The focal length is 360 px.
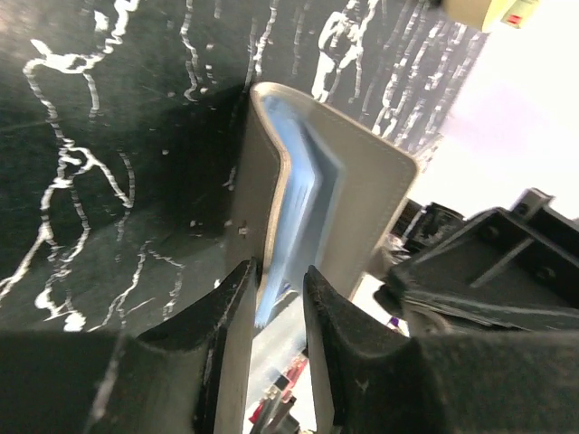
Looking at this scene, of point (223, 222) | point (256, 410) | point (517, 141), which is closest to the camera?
point (223, 222)

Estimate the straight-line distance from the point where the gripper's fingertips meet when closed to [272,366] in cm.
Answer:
56.9

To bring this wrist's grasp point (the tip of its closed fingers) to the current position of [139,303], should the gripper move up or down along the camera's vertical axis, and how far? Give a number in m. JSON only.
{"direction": "down", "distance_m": 0.026}

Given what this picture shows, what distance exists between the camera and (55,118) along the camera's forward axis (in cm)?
10.1

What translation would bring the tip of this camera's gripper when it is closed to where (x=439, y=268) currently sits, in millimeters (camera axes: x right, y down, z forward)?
(70, 2, 6)

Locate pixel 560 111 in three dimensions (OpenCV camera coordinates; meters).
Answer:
(0.473, -0.184, 0.597)

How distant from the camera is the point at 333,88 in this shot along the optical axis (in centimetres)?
23.1

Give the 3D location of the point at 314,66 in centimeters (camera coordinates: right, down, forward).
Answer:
(1.8, -8.6, 19.8)

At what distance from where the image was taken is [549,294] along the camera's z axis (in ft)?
0.529

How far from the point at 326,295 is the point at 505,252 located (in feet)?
0.410

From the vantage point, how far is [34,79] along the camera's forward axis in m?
0.092

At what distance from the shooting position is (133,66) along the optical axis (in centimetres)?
11.2

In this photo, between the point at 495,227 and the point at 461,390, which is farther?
the point at 495,227

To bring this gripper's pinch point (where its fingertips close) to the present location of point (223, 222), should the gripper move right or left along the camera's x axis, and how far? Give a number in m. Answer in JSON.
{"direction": "left", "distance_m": 0.034}

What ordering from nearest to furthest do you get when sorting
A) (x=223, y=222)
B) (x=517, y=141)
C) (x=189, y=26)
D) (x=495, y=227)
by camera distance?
(x=189, y=26) < (x=495, y=227) < (x=223, y=222) < (x=517, y=141)

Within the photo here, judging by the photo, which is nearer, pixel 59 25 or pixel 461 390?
pixel 461 390

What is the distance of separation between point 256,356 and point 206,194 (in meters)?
0.373

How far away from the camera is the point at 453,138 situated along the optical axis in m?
0.723

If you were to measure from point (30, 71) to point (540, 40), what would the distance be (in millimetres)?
732

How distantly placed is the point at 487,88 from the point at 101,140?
0.719 m

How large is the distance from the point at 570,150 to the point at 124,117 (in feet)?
2.451

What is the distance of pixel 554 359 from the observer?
3.2 centimetres

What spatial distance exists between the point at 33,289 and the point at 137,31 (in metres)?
0.097

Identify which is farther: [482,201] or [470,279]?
[482,201]

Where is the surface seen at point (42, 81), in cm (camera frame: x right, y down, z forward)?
(-6.4, -3.7, 9.4)

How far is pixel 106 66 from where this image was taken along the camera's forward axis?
0.345 feet

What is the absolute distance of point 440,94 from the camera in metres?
0.517
